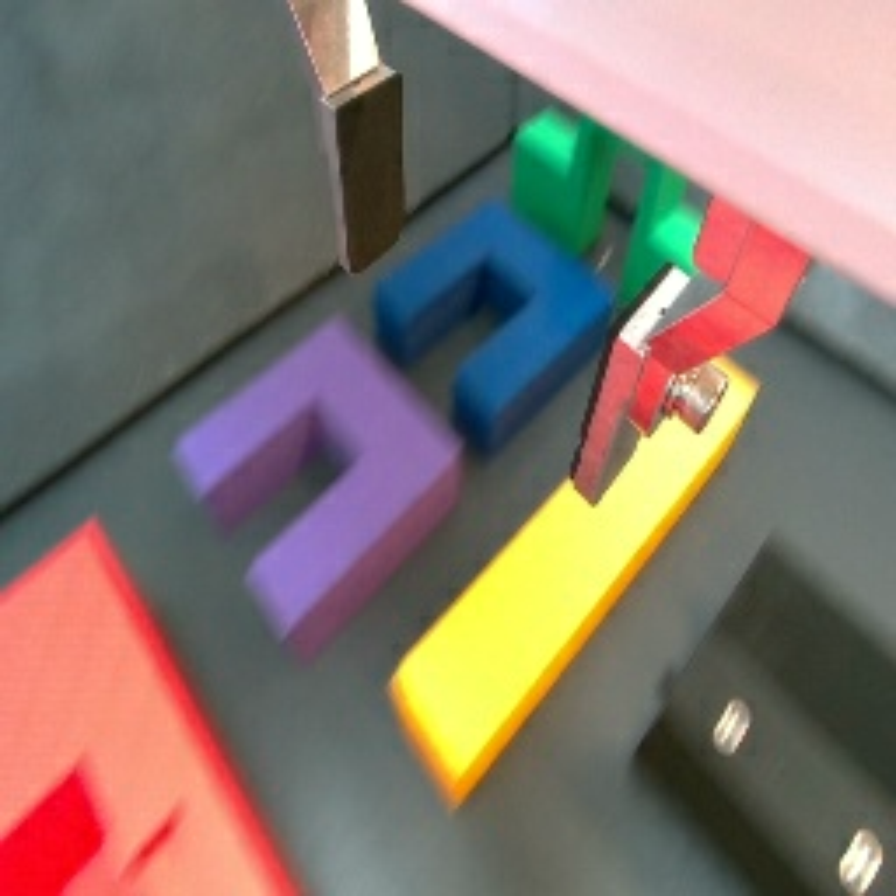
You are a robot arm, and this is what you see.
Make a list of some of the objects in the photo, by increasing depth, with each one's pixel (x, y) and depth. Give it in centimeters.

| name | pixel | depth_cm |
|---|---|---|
| red box | [113, 778] | 17.1 |
| yellow block | [488, 663] | 20.5 |
| purple U-shaped block | [400, 474] | 25.4 |
| blue U-shaped block | [554, 313] | 30.2 |
| green block | [561, 169] | 34.9 |

